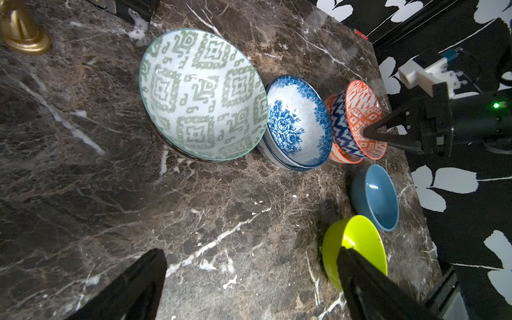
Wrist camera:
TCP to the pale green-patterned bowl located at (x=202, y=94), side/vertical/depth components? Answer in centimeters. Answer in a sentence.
The hand-frame displacement from the fingertips to the pale green-patterned bowl located at (x=202, y=94) is 5.5 centimeters to the left, 5.4 centimeters up and 14.8 centimeters forward.

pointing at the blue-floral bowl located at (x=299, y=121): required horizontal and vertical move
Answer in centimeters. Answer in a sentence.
Lining up the fingers on the blue-floral bowl located at (x=299, y=121) means moving them 7.4 centimeters to the right and 0.6 centimeters up.

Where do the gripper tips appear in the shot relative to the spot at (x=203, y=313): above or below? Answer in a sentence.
In the shot, the gripper tips are above the spot at (x=203, y=313).

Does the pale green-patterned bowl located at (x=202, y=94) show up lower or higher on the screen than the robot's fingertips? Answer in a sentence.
In the camera image, the pale green-patterned bowl located at (x=202, y=94) appears higher than the robot's fingertips.

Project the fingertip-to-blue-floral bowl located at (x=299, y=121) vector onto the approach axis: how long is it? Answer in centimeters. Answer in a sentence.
The gripper's remaining advance to be level with the blue-floral bowl located at (x=299, y=121) is 20.6 centimeters.

